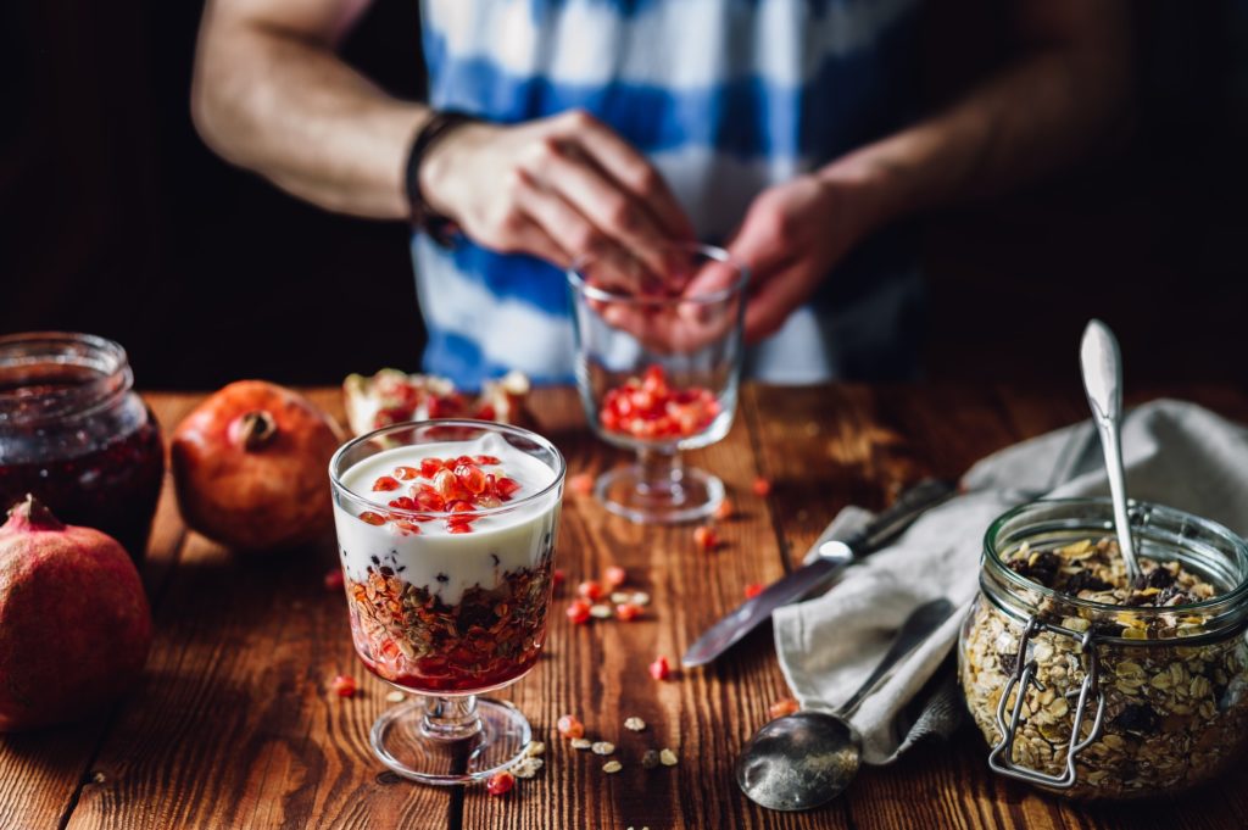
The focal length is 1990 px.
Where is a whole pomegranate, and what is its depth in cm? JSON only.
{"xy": [255, 467], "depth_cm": 86.1}
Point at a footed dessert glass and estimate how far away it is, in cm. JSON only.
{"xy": [447, 583], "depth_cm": 69.9}
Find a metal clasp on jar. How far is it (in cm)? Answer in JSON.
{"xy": [1018, 719], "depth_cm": 70.4}
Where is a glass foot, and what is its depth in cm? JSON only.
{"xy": [451, 739], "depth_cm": 75.3}
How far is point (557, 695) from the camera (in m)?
0.784
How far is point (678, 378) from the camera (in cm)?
97.1
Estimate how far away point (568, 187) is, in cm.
100.4
